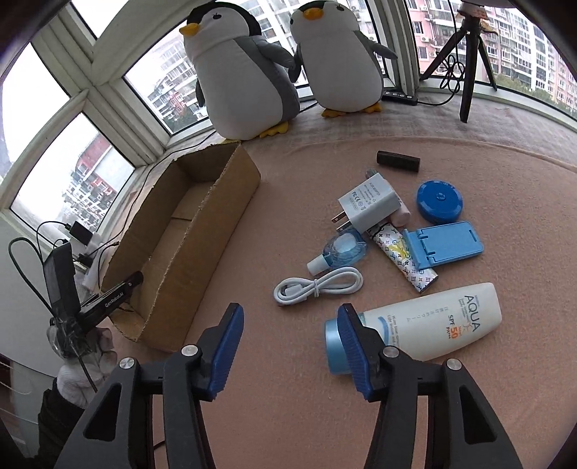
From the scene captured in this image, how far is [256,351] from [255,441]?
0.291ft

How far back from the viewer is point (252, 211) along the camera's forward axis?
0.901ft

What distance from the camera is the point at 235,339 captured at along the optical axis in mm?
96

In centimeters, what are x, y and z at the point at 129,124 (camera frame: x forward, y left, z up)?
(45.7, 48.2, 38.0)

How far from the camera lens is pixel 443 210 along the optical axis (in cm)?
16.9

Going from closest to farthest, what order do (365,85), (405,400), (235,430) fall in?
(405,400) → (235,430) → (365,85)

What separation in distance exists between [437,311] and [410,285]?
0.139ft

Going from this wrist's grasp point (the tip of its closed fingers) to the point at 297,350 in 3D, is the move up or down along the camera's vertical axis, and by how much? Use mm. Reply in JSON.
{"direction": "down", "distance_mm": 47}

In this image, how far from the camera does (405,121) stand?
26.4 cm

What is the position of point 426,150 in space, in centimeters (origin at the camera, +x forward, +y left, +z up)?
(22.3, -17.3, 12.7)

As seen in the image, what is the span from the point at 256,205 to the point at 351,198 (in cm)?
13.2

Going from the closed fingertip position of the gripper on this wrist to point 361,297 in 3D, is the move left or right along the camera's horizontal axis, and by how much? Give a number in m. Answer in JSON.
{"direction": "right", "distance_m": 0.058}

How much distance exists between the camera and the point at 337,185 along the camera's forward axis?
0.804 ft

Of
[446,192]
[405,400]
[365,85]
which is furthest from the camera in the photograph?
[365,85]

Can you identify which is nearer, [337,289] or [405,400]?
[405,400]

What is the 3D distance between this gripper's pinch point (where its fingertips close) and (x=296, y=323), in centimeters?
6.4

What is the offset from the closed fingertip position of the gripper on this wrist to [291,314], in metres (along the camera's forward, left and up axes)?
(0.063, 0.000, -0.020)

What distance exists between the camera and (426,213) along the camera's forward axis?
17.8 centimetres

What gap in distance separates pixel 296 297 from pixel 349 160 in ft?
0.604

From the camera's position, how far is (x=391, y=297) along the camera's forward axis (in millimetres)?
167

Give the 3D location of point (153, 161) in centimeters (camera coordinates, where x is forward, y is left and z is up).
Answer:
(57.8, 44.2, 28.8)

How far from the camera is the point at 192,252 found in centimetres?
20.9

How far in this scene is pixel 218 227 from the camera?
0.238 metres

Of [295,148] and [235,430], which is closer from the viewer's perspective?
[235,430]

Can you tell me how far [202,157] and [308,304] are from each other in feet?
0.881

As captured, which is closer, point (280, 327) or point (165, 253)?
point (280, 327)

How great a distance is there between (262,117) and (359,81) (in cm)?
17.5
